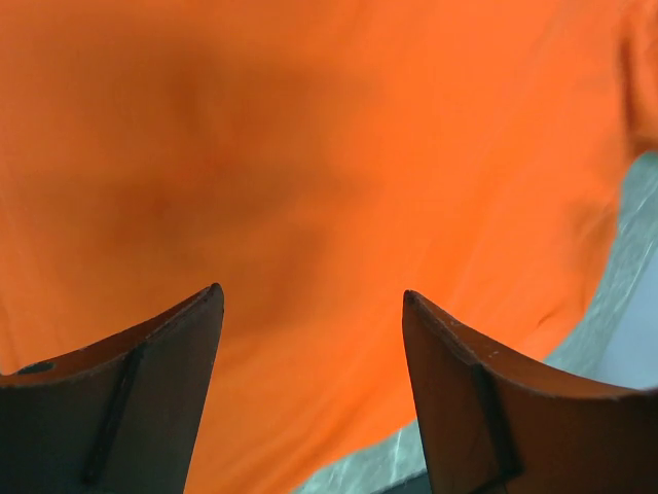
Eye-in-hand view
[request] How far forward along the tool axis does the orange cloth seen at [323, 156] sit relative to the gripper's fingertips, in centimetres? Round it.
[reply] 11
